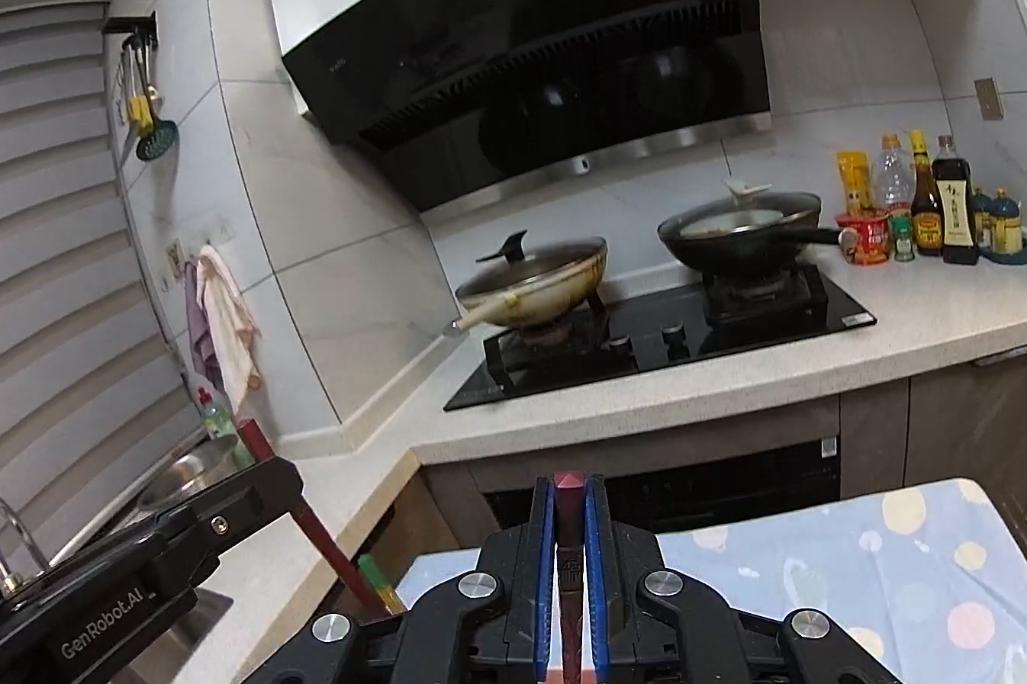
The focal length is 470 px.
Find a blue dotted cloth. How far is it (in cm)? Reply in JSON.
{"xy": [925, 577], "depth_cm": 30.3}
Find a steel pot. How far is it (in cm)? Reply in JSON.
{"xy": [527, 288], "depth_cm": 81.6}
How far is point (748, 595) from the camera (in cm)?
37.4
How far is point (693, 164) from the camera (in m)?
1.009
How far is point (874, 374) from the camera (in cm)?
55.2
